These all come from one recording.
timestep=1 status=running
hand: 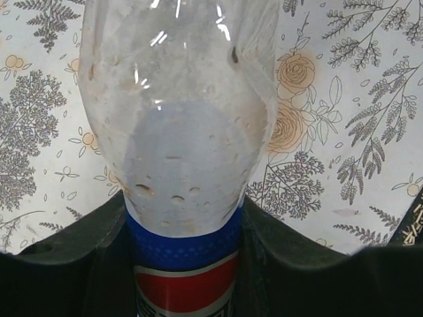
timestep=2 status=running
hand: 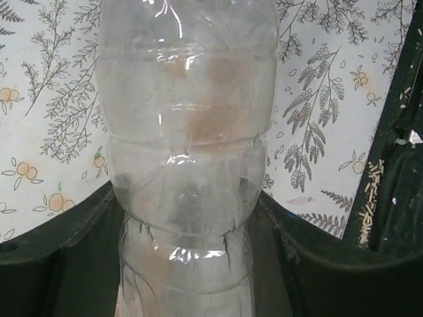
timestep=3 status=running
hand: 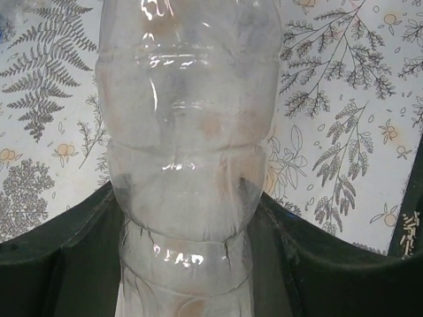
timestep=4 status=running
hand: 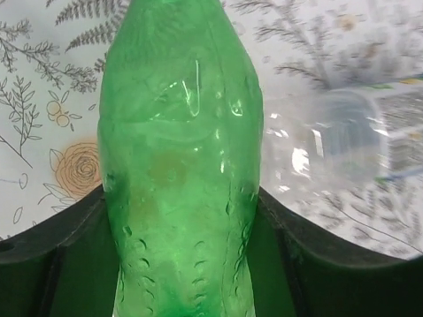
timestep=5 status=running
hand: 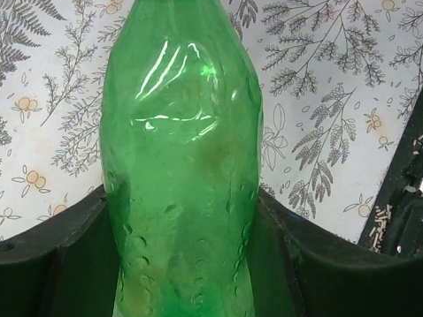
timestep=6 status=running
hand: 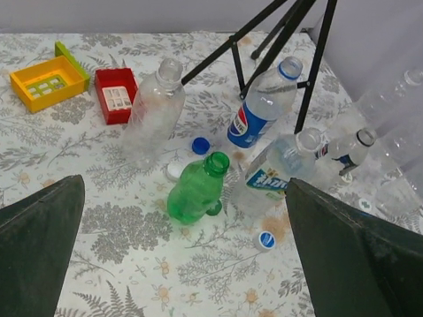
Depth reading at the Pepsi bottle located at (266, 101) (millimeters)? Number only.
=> 484
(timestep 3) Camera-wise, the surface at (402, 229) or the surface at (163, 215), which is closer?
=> surface at (163, 215)
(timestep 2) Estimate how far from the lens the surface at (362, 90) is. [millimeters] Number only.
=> 254
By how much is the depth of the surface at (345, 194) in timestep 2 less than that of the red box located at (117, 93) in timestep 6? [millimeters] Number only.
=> 366
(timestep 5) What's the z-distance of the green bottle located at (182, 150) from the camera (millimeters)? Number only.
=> 96
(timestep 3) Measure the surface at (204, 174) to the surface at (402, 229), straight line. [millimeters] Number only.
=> 219
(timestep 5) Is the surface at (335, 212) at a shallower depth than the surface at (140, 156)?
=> No
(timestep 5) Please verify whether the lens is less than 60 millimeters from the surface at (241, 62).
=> No
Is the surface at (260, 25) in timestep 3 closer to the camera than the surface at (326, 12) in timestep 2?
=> Yes
